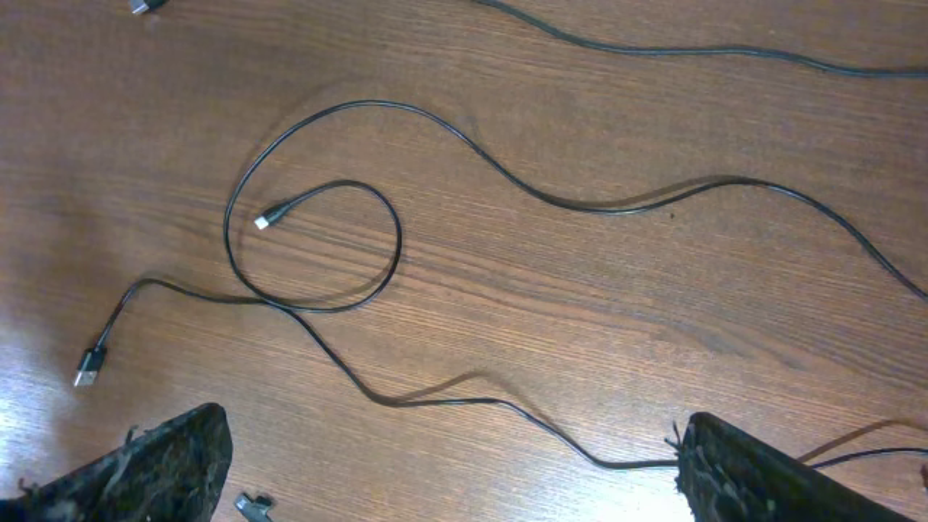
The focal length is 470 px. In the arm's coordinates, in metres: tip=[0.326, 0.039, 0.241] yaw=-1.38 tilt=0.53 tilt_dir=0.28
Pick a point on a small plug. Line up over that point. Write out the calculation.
Small plug: at (92, 360)
Where the gripper would land: (479, 343)
Offset right in the picture ≈ -0.296 m
Offset up in the picture ≈ -0.015 m
Picture right, in the arm's axes = (cos(yaw), sin(yaw)) = (cos(-1.38), sin(-1.38)) = (0.190, -0.982)
Picture up, in the arm's axes = (-sin(yaw), cos(yaw)) = (0.982, 0.190)
Move = offset right × picture right + offset up × picture up = -0.296 × (0.190, -0.982) + (-0.015) × (0.982, 0.190) = (-0.071, 0.288) m
Target = tip + move = (0.326, 0.039) + (-0.071, 0.288) = (0.255, 0.327) m
Distance to move = √((-0.071)² + 0.288²) = 0.297 m
Lined up already (within 0.02 m)? 0.297 ≥ 0.02, so no
